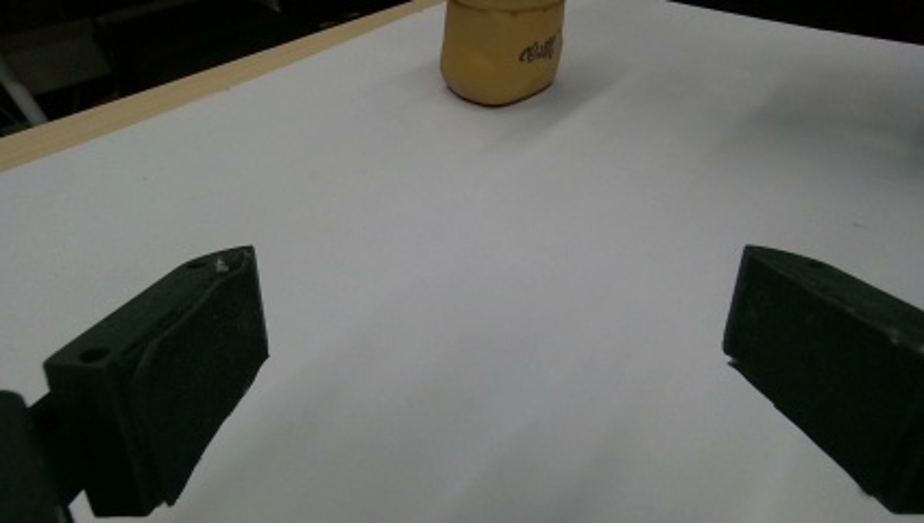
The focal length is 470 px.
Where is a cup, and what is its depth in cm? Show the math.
Location: (502, 51)
Opposite edges: (441, 53), (558, 53)
Apparent size = 558 − 441 = 117 px
Actual size ≈ 7.8 cm
Distance from the camera = focal length × actual size / apparent size = 470 × 7.8 / 117 = 31.3 cm
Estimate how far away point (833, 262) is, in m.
0.210
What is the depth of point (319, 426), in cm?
15.8
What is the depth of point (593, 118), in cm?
30.5
